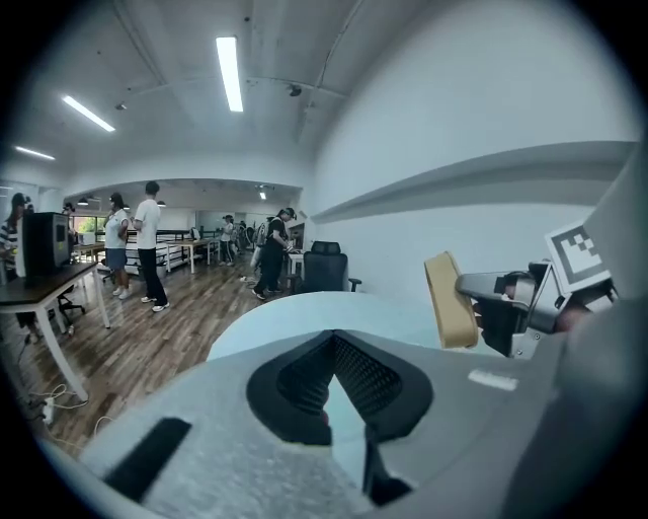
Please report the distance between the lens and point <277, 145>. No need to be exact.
108 in

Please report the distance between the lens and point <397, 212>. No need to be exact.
42 in

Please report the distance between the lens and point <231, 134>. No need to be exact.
94 in

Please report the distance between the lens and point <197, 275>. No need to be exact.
122 in

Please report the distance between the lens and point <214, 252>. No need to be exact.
184 in

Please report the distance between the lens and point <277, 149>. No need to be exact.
109 in

